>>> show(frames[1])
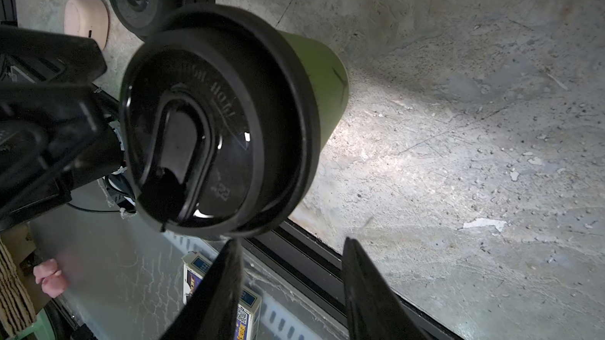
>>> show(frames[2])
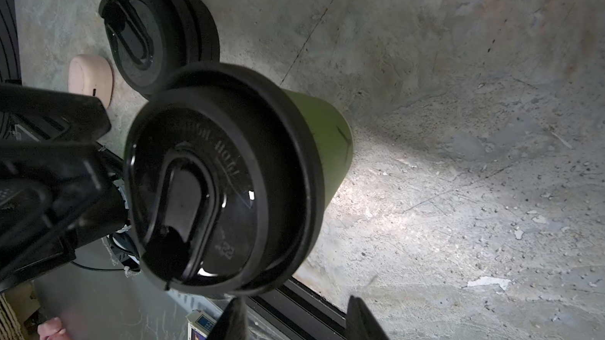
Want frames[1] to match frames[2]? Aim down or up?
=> up
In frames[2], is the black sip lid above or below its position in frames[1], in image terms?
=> below
